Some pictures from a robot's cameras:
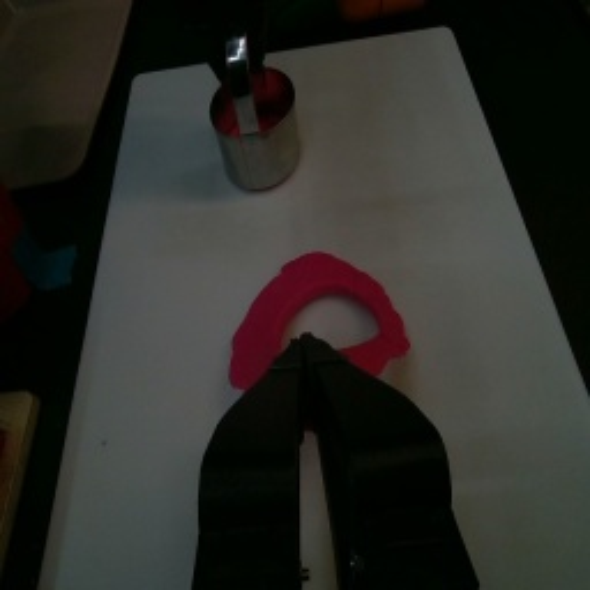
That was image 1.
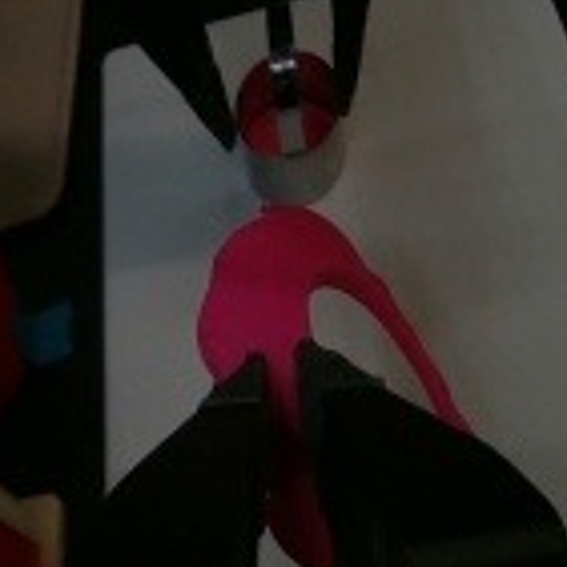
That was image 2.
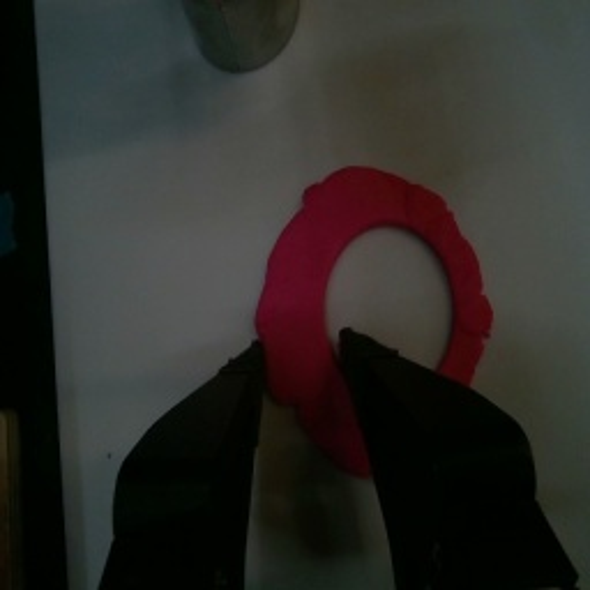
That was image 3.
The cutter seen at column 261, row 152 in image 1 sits 8.7 in from the camera.
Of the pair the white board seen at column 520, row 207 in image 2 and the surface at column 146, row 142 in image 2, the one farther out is the surface at column 146, row 142 in image 2.
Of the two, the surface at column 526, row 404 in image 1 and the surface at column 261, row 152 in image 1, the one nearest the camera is the surface at column 526, row 404 in image 1.
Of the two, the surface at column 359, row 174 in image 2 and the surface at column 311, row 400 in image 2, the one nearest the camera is the surface at column 311, row 400 in image 2.
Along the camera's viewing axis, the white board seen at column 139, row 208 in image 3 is 6.6 in out.
